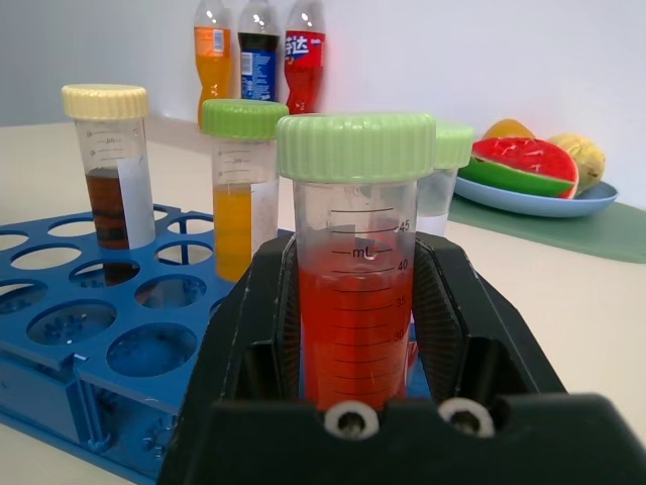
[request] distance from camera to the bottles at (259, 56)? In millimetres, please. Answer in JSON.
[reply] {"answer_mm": 646}
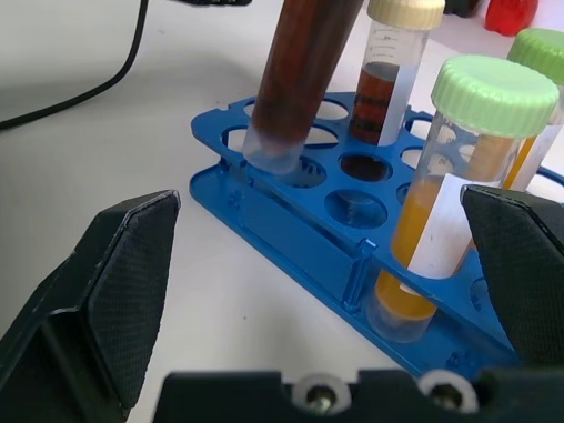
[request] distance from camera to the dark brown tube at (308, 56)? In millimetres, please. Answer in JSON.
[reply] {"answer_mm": 161}
